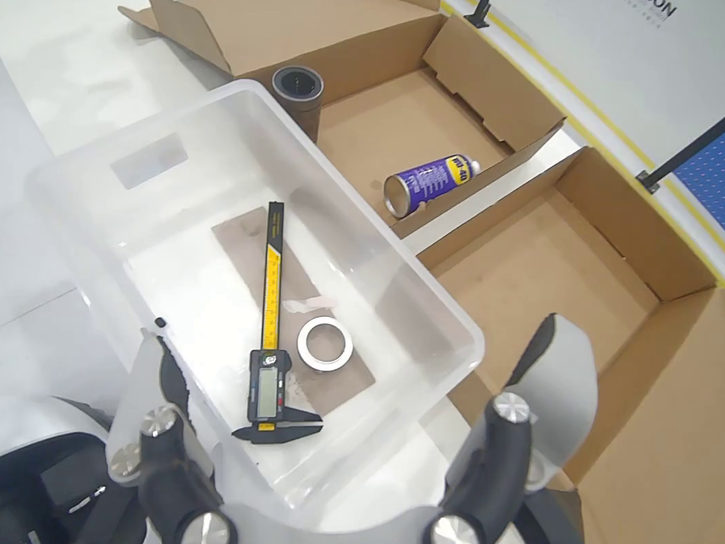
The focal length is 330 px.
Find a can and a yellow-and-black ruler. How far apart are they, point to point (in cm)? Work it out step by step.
Can: at (405, 191), depth ~ 32.9 cm
Yellow-and-black ruler: at (274, 422), depth ~ 26.9 cm
Difference in the image plane ~ 24.6 cm
Depth difference = 32.9 - 26.9 = 6.0 cm
Total distance = sqrt(difference in the image plane**2 + depth difference**2) = sqrt(24.6**2 + 6.0**2) = 25.3 cm
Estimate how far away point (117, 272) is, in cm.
28.8
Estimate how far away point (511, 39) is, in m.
1.936
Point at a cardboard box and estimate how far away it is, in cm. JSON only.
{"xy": [673, 472], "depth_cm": 27.6}
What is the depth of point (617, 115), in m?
1.722
